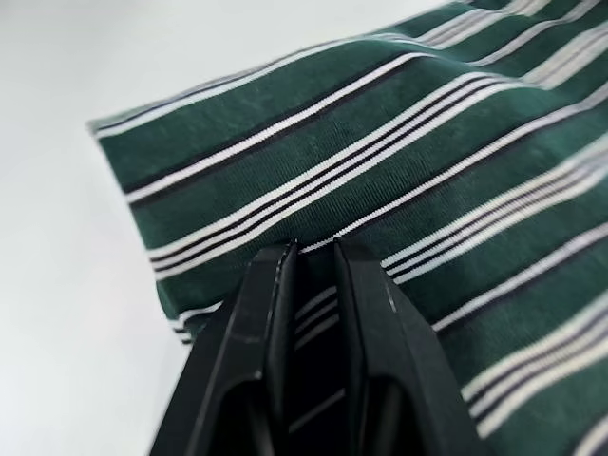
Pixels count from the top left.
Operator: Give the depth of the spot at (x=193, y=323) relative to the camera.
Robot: The spot at (x=193, y=323) has a depth from the camera of 0.090m.
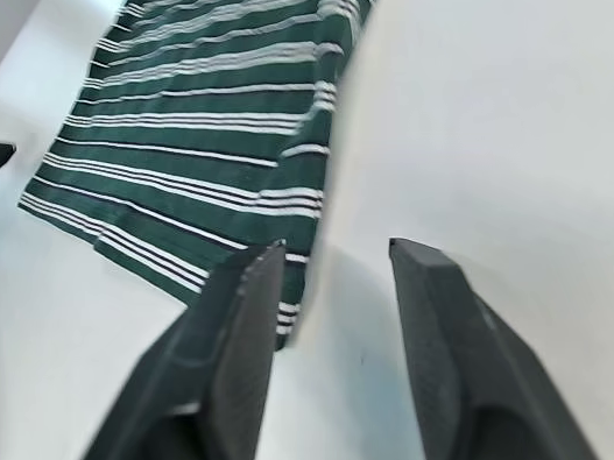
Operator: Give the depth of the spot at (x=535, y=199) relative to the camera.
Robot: The spot at (x=535, y=199) has a depth from the camera of 0.095m.
